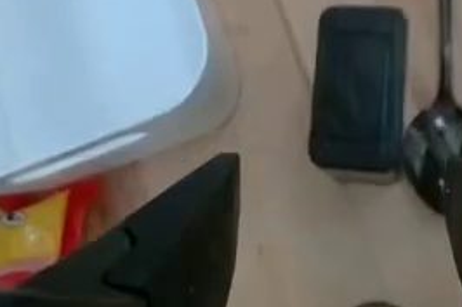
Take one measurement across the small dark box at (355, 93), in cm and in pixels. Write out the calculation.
Physical size ≈ 3.1 cm
Edges: (313, 92), (403, 96)
Size in the image = √((403 − 313)² + (96 − 92)²) = 90 px
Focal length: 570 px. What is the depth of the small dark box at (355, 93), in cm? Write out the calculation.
Distance from the camera = focal length × physical size / size in the image = 570 × 3.1 / 90 = 19.6 cm
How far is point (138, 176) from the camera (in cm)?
28.5
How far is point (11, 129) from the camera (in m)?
0.30
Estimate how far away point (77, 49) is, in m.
0.30
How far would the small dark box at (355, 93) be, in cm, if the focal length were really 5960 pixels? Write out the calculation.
Distance from the camera = focal length × physical size / size in the image = 5960 × 3.1 / 90 = 205.3 cm
